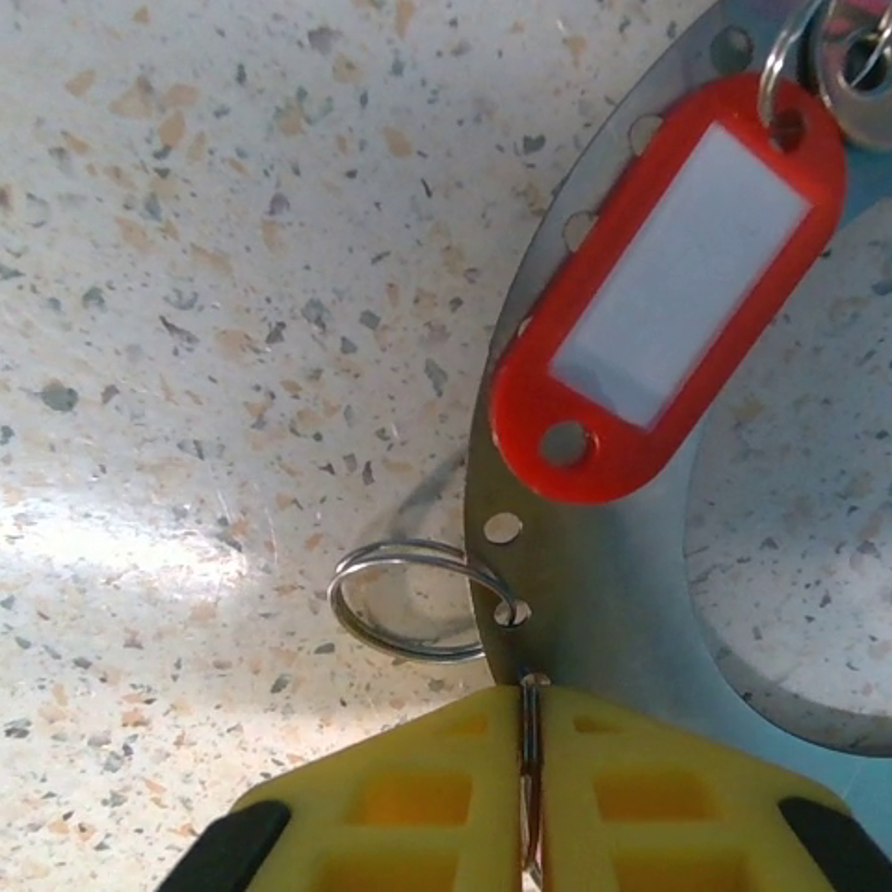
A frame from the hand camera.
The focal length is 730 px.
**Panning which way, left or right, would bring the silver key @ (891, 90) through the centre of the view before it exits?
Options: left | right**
right

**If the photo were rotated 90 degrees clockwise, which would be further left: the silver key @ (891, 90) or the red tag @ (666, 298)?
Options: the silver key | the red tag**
the red tag

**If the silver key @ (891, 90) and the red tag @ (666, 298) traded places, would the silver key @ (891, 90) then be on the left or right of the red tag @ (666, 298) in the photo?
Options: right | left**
left

